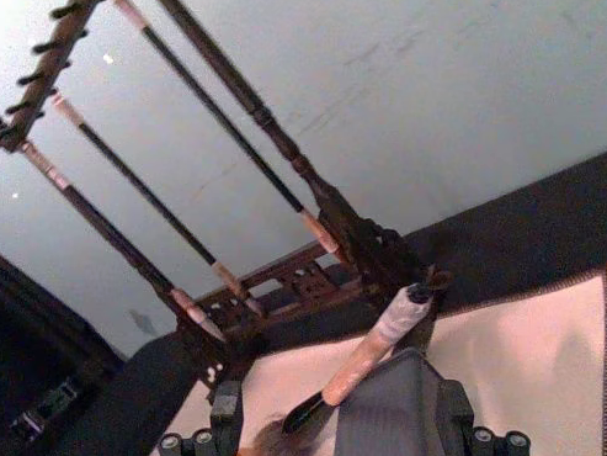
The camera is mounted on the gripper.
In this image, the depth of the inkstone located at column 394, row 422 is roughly 9.8in.
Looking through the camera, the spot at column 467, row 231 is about 17.7in away.
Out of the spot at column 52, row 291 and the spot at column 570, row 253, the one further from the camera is the spot at column 52, row 291.
